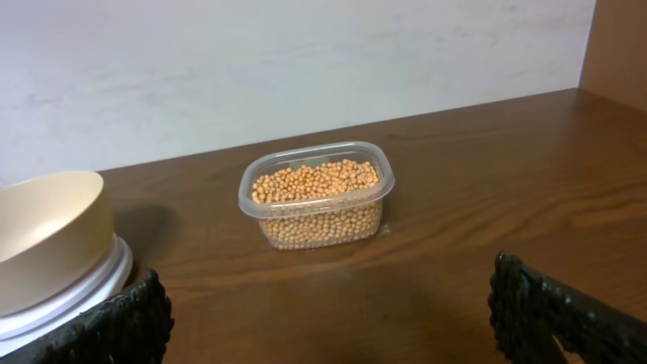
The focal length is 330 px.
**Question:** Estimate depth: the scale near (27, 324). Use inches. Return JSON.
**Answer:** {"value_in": 11.0}

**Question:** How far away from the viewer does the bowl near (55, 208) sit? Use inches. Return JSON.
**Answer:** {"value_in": 14.6}

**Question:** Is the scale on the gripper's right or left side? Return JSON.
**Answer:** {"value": "left"}

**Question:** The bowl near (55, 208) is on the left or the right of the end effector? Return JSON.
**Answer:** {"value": "left"}

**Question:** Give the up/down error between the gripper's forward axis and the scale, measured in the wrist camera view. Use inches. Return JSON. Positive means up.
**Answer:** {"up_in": -6.2}

